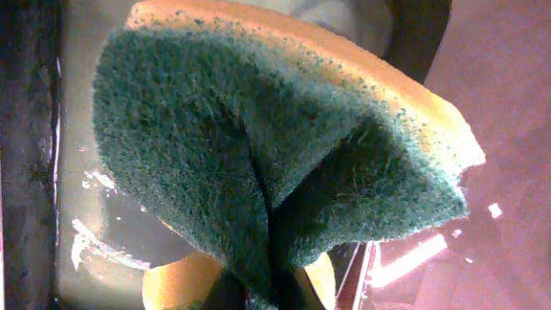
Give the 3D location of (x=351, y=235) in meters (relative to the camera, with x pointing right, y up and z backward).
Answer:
(0.018, -0.020, -0.076)

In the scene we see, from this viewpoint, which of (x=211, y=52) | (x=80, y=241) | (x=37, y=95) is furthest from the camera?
(x=80, y=241)

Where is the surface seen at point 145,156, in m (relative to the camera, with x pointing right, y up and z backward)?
(-0.030, 0.000, -0.070)

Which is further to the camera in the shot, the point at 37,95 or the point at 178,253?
the point at 178,253

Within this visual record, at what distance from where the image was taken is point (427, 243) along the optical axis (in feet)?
0.726

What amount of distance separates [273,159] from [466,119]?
17.1cm

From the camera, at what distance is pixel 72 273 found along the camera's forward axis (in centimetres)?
21.6

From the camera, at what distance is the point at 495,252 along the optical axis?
22.6 centimetres

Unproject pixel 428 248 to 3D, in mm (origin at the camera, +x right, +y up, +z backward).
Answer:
(108, -66, -222)

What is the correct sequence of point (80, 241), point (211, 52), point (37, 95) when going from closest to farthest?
point (211, 52) → point (37, 95) → point (80, 241)

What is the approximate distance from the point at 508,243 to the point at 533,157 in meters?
0.065

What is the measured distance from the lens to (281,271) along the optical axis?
74 millimetres

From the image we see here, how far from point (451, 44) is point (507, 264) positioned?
16.7 cm

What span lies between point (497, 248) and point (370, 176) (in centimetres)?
21.8

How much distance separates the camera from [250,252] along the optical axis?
0.074 metres

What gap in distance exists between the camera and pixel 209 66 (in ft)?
0.196

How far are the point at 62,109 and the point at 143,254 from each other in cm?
10.8

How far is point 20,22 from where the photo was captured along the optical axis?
14.7cm

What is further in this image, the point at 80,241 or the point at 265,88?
the point at 80,241

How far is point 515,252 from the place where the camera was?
22.7cm

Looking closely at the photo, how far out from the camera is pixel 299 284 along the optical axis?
6.8 cm

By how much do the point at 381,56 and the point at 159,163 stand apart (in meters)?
0.149
